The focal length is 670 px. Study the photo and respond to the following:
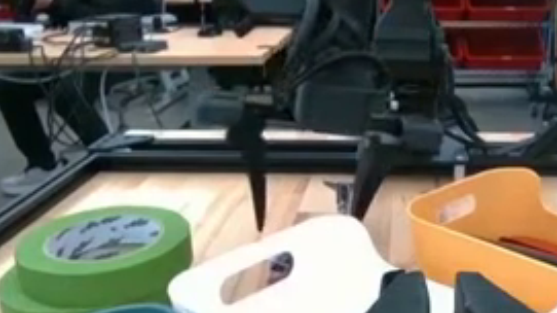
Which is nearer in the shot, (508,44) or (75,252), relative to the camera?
(75,252)

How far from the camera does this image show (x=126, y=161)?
0.82 m

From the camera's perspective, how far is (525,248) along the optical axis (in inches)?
18.94

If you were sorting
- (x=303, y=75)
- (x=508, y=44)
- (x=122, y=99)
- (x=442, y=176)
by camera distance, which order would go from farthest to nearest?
(x=508, y=44), (x=122, y=99), (x=442, y=176), (x=303, y=75)

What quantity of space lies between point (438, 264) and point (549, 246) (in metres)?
0.12

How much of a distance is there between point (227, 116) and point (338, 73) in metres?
0.08

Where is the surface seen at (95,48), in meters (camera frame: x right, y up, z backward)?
(-0.563, 0.337, -2.237)

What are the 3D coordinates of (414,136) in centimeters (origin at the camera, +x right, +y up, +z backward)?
(10.2, 1.4, -48.9)

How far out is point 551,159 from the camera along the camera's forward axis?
72.1 cm

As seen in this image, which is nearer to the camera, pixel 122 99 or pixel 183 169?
pixel 183 169

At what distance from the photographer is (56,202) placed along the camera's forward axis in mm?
729

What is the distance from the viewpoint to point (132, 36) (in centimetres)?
229.6

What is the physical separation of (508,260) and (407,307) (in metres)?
0.31

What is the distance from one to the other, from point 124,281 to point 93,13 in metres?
2.51

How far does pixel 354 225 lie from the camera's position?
0.42 m

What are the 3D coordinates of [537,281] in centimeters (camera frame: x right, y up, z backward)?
(14.6, -7.0, -35.6)

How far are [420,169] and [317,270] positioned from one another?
1.163 feet

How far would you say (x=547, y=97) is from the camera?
3630mm

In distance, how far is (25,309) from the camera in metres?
0.46

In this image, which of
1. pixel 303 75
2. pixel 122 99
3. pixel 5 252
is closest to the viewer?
pixel 303 75

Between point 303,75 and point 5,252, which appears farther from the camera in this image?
point 5,252

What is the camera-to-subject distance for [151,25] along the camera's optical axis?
2552 millimetres

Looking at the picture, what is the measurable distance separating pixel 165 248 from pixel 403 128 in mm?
190
